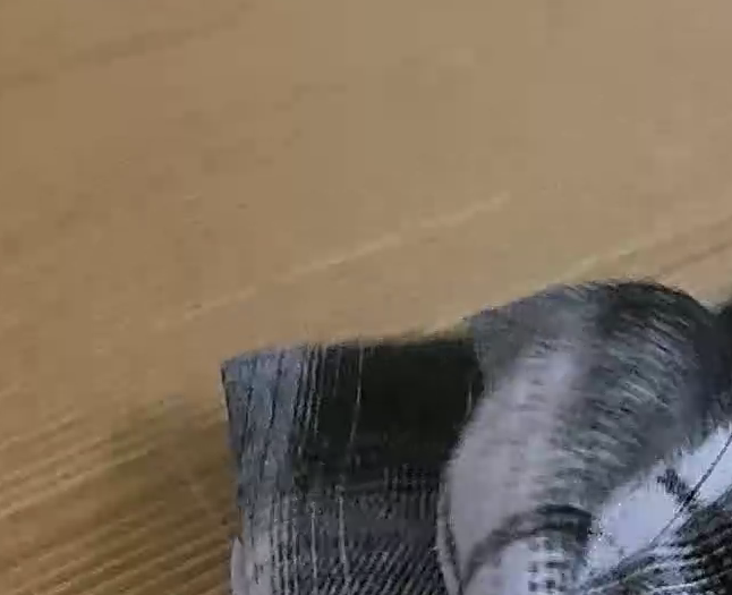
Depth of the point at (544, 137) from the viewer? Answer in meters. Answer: 0.421m
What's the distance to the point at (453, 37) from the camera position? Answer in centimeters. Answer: 48.8cm
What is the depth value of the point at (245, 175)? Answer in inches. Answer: 15.0in
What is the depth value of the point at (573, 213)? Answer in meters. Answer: 0.381m
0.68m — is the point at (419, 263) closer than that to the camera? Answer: Yep
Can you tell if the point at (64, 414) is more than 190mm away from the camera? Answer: Yep
